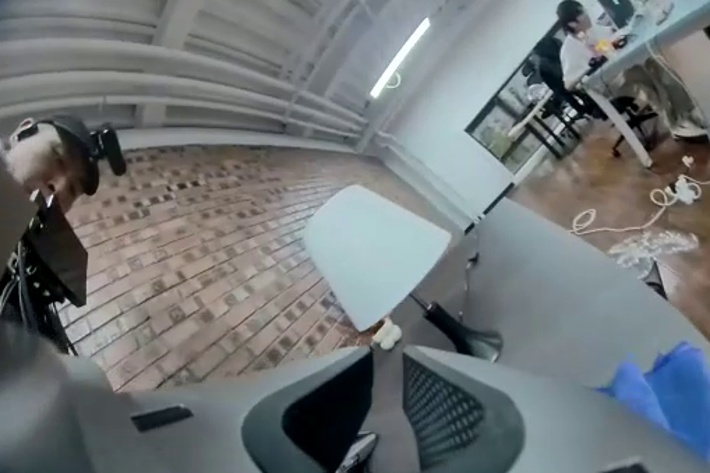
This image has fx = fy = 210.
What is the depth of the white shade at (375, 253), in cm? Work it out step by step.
Real size ≈ 16.9 cm
Endpoints: (326, 204), (412, 290)
Size in the image = √((412 - 326)² + (290 - 204)²) = 122 px
Depth = focal length × real size / size in the image = 210 × 16.9 / 122 = 29.1 cm
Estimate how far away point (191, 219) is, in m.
0.738
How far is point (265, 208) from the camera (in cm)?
109.6
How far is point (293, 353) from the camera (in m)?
0.659
